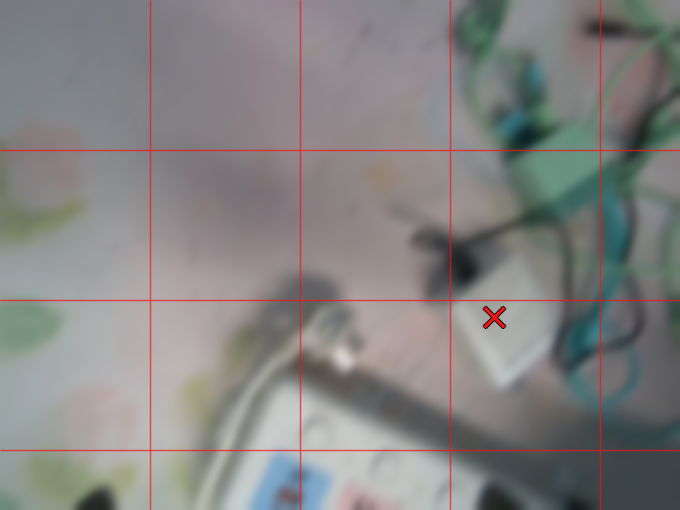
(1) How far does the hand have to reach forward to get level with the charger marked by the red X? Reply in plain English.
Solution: Roughly 11.8 cm.
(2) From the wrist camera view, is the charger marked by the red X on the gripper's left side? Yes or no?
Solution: no
